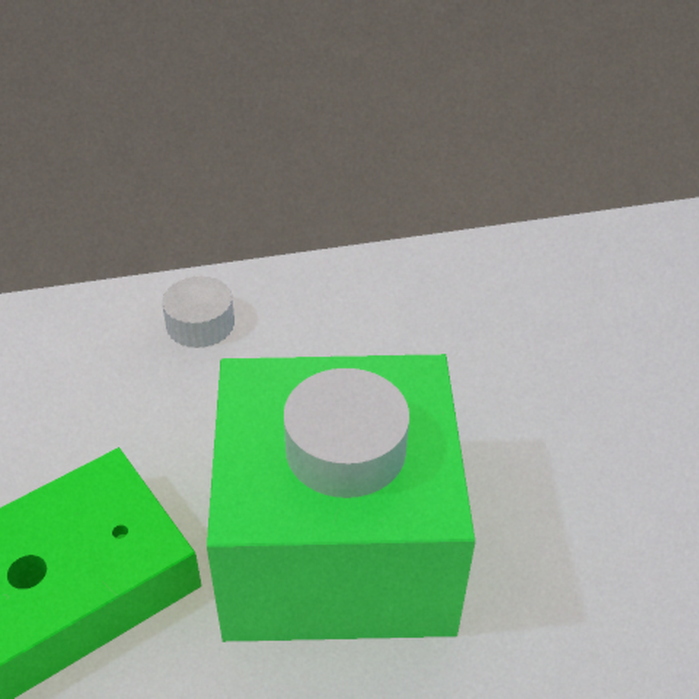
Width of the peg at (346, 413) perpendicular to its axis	1.4 inches
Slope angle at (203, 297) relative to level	0°
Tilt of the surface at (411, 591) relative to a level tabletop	90°
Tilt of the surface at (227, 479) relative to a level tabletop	0°
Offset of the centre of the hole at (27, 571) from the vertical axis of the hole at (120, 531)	1.1 inches
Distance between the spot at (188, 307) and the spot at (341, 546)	5.8 inches
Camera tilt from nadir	45°
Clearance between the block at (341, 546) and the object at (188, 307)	2.3 inches
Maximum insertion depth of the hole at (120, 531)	0.2 inches
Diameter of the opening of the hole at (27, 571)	0.5 inches
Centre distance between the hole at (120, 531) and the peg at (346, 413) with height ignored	2.7 inches
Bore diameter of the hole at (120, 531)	0.2 inches
